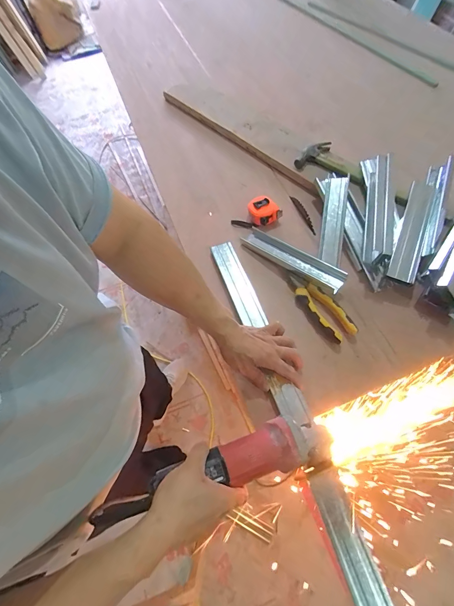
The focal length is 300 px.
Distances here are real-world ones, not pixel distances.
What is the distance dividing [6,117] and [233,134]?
2.370 feet

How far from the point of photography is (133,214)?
14.26 inches

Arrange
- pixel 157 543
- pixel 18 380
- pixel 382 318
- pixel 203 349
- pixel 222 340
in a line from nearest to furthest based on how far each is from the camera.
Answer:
pixel 18 380 → pixel 157 543 → pixel 222 340 → pixel 382 318 → pixel 203 349

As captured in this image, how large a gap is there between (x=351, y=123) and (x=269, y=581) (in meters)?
1.509

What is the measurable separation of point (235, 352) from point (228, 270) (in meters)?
0.208

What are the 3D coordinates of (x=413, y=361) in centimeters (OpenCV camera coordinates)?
(33.7, 10.5, 53.4)

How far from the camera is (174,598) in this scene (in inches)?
29.86

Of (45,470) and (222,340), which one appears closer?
(45,470)

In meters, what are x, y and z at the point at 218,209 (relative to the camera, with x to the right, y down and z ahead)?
(-0.019, -0.228, 0.732)

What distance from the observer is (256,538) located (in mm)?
1027

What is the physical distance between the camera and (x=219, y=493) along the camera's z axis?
1.230 ft

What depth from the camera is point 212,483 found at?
385 millimetres

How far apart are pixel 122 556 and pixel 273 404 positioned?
28.9cm

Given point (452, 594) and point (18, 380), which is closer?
point (18, 380)

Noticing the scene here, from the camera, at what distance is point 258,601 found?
3.123ft

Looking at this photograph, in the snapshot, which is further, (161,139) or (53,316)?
(161,139)

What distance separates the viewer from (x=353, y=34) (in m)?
1.098

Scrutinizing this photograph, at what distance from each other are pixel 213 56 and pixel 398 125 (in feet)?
2.321

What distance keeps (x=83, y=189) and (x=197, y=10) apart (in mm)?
1389

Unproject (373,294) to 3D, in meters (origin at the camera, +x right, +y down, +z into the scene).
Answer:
(0.301, -0.018, 0.606)

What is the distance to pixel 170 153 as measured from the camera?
2.768ft

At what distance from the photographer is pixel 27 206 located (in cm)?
21.2

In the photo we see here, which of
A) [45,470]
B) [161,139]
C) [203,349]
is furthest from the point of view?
[203,349]
